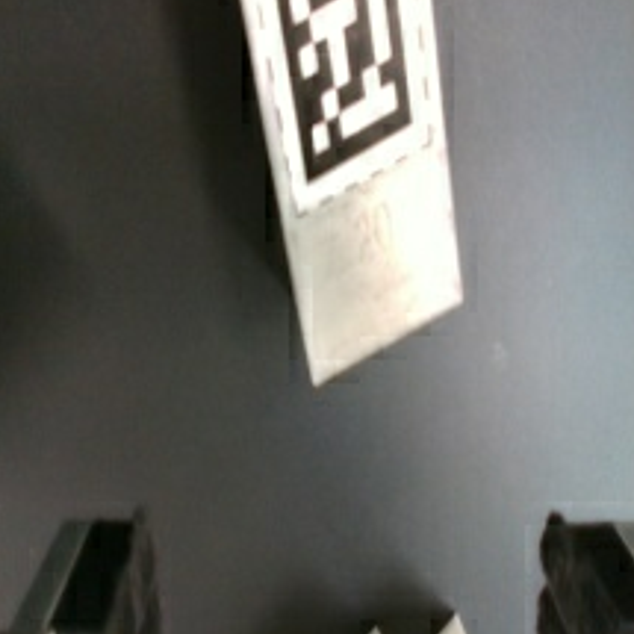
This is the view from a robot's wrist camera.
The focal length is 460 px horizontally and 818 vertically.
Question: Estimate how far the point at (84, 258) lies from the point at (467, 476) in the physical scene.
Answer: That's roughly 105 mm.

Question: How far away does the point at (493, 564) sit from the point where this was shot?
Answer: 142 mm from the camera.

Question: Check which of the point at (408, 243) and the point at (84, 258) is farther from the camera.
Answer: It would be the point at (84, 258).

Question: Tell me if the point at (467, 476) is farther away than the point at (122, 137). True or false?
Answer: true

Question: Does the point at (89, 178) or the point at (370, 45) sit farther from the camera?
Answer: The point at (89, 178).

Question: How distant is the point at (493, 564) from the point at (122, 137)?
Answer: Looks like 122 mm.

